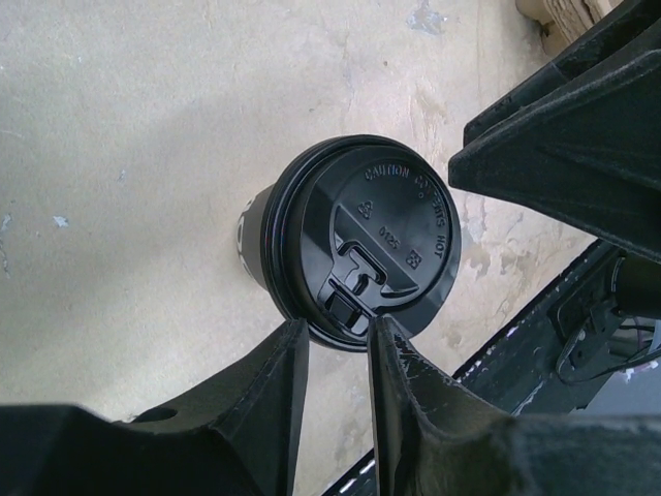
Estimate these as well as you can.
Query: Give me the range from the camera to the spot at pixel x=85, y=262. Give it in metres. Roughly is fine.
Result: 0.24
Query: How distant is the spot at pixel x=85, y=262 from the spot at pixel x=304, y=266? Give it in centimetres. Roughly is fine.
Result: 14
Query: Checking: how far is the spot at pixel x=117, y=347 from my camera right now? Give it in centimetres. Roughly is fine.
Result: 24
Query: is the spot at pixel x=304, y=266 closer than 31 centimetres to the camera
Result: yes
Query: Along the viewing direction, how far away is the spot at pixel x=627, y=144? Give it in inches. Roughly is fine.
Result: 5
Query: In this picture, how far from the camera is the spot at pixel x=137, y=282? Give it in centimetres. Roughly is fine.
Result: 25
